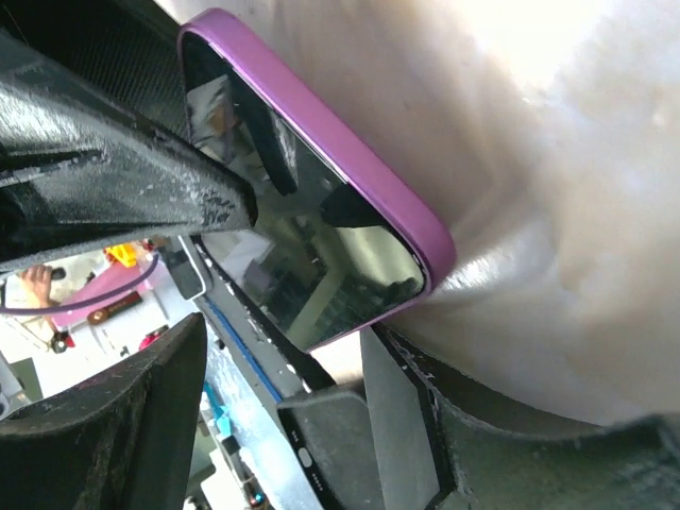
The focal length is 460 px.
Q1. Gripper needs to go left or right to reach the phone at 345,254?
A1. Right

